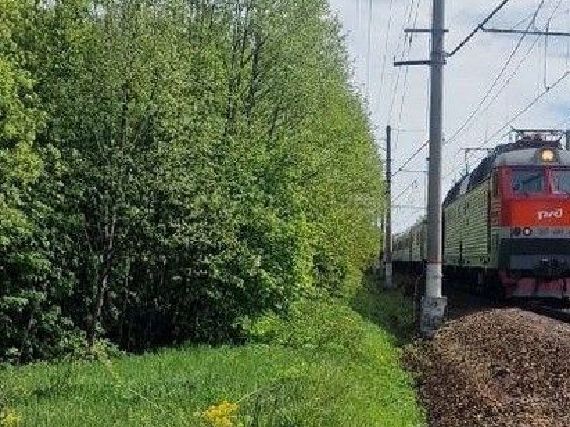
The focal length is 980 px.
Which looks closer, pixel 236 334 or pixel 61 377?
pixel 61 377

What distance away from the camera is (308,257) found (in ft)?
78.5

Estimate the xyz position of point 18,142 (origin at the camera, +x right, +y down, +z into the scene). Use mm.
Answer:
(-4692, -1273, 18146)

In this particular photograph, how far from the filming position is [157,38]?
20.0m

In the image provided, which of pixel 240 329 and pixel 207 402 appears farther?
pixel 240 329

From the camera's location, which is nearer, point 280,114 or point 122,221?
point 122,221

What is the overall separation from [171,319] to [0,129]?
311 inches

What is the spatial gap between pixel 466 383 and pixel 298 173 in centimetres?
1157

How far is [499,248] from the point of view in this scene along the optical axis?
24.0 metres

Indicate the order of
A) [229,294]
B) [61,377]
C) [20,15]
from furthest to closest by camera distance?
[229,294] > [20,15] > [61,377]

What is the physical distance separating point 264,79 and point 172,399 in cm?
1746

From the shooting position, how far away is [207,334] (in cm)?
2296

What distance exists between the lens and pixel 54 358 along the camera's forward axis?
2010 centimetres

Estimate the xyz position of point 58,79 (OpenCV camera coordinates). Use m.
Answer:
(-4.50, -2.69, 20.39)

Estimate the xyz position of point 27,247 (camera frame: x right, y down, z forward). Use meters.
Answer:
(-5.02, 0.66, 20.02)

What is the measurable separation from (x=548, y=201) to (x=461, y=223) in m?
8.46

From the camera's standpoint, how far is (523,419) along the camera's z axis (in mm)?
9815

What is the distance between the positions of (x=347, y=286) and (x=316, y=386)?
23739 millimetres

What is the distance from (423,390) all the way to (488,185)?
12099 mm

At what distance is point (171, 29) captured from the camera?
2032 cm

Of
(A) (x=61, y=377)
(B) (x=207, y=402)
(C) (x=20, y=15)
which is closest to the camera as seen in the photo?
(B) (x=207, y=402)

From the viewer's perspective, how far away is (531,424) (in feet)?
31.0

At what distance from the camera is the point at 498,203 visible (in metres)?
24.4
